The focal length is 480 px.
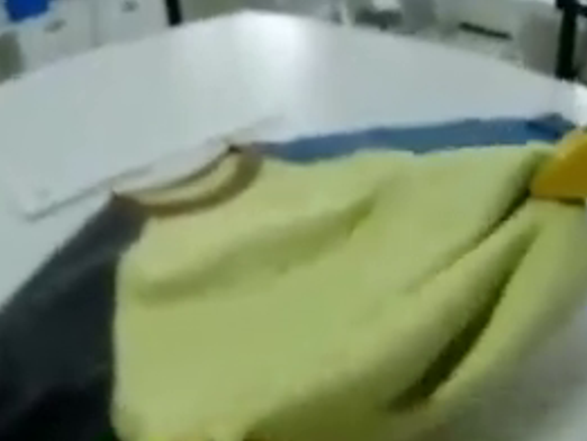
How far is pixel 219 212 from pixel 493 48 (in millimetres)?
4071

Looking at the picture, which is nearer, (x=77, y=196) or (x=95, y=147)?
(x=77, y=196)

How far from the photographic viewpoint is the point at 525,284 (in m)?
0.173

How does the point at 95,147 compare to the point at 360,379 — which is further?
the point at 95,147

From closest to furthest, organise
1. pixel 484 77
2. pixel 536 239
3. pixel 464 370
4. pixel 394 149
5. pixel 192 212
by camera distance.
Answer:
pixel 464 370, pixel 536 239, pixel 192 212, pixel 394 149, pixel 484 77

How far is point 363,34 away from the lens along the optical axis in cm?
87.2

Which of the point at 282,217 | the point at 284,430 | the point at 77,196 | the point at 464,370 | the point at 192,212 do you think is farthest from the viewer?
the point at 77,196

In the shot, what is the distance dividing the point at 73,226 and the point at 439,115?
39.7 cm

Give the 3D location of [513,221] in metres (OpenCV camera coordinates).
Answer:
(0.097, -0.001, 0.194)

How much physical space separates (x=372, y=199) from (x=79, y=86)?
1.875 feet

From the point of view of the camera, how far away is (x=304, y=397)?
122 millimetres

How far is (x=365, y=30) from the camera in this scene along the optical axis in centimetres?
91.0

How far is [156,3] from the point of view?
225.1 cm

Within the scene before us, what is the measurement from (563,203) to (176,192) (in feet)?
0.929

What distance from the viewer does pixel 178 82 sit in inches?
25.43

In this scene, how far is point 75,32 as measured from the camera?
78.09 inches

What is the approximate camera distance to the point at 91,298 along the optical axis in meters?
0.268

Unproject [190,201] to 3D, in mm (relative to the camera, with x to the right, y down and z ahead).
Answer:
(-79, -15, 361)

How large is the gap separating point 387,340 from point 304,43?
753 mm

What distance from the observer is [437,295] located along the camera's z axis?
162 millimetres

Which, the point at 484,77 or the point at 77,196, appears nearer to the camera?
the point at 77,196

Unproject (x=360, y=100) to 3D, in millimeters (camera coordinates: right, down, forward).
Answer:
(83, -144, 560)

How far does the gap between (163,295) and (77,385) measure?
0.255 feet
